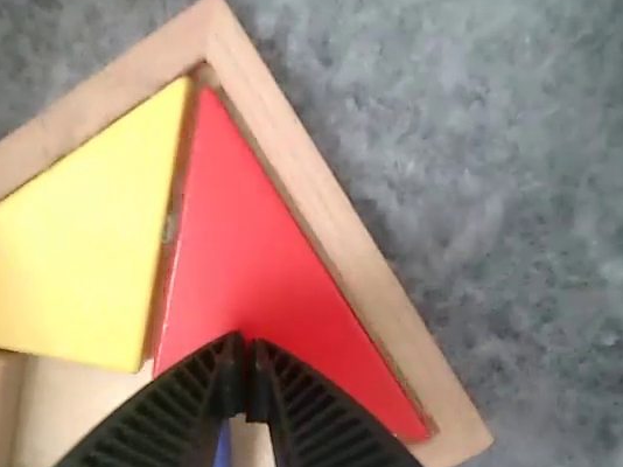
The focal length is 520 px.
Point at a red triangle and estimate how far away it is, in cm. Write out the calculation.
Pixel: (253, 270)
Edges: (154, 366), (320, 260)
Size in pixels = √((320 − 154)² + (366 − 260)²) = 197 px
Real size ≈ 4.8 cm
Distance = focal length × real size ÷ size in pixels = 520 × 4.8 ÷ 197 = 12.7 cm
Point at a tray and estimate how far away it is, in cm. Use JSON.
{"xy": [334, 199], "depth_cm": 12.1}
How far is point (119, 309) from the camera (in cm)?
12.1
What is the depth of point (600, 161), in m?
0.12
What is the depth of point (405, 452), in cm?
9.1
